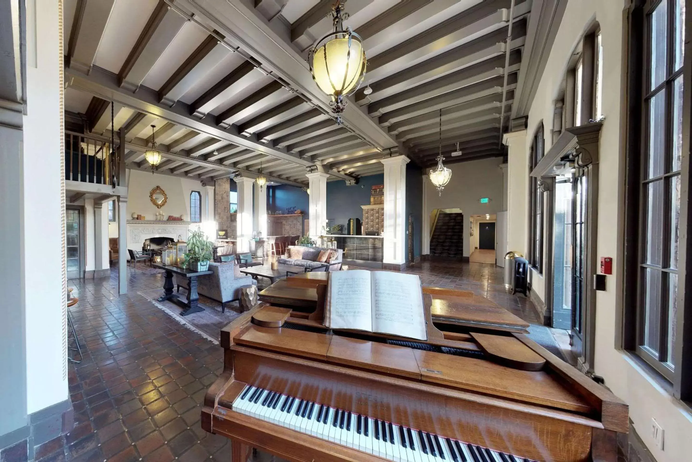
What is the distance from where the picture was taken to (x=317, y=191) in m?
9.19

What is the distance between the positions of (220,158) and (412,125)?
265 inches

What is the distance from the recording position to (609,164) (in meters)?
1.72

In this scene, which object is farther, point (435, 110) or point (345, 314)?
point (435, 110)

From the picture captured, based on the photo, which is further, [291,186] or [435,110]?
[291,186]

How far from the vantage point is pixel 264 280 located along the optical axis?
5.78 meters

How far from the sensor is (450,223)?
11.0 m

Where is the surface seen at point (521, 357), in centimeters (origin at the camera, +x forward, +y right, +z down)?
(87, 65, 47)

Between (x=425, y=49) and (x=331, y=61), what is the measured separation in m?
2.23

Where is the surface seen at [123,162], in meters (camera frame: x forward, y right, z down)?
(4.85, -4.59, -1.41)

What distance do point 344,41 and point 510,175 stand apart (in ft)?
17.2

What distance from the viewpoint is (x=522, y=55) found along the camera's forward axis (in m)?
3.44

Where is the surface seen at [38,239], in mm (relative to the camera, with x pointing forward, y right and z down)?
(1489, -1949, 56)

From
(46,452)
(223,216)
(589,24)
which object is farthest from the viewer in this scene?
(223,216)

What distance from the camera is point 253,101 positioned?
181 inches

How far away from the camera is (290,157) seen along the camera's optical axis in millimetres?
7727

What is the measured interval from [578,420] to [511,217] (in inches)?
224

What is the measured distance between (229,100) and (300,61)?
7.32 ft

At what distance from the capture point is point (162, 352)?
2.59 m

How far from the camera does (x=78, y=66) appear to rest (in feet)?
11.0

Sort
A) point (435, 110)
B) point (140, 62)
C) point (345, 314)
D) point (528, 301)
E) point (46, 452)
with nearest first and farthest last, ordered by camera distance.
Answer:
point (345, 314)
point (46, 452)
point (140, 62)
point (528, 301)
point (435, 110)

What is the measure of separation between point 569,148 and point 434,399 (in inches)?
102

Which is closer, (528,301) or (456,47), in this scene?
(456,47)
